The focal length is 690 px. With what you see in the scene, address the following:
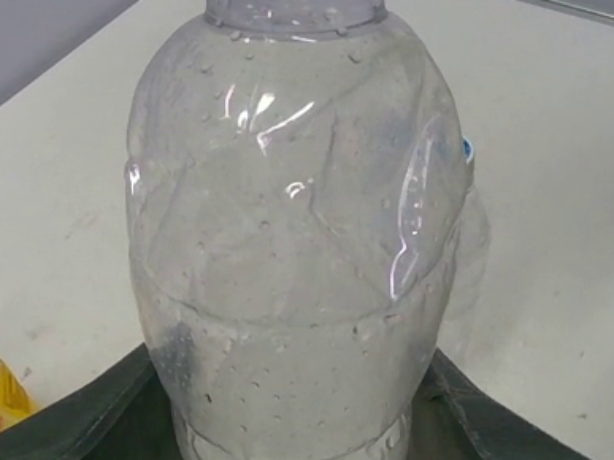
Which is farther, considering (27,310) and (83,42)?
(83,42)

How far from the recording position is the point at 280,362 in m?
0.097

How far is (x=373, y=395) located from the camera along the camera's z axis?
0.340 ft

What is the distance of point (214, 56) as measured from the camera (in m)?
0.093

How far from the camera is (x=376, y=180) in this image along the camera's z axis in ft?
0.309

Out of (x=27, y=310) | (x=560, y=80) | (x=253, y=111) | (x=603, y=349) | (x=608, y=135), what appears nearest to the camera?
(x=253, y=111)

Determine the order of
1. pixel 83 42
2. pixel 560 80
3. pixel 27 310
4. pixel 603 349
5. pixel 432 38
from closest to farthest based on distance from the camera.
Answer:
pixel 603 349 < pixel 27 310 < pixel 560 80 < pixel 432 38 < pixel 83 42

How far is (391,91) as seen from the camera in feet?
0.312

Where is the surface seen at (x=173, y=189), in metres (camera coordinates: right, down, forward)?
(-0.018, -0.006, 0.096)

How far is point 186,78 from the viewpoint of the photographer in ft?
0.312

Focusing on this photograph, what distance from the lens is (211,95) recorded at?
92 millimetres

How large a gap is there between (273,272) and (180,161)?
0.065ft

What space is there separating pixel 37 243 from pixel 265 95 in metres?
0.590

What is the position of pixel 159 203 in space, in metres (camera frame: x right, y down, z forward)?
(-0.021, -0.004, 0.100)

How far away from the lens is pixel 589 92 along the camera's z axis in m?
0.701

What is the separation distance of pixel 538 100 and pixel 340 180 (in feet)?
2.172

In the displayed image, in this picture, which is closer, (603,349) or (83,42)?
(603,349)

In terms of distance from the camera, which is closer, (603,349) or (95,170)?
(603,349)

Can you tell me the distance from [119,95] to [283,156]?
70.8 centimetres

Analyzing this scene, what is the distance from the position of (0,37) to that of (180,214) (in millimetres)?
749

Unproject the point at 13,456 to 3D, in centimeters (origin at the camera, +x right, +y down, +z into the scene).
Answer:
(-3.4, 2.7, 7.9)

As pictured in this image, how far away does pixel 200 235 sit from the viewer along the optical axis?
0.095 m
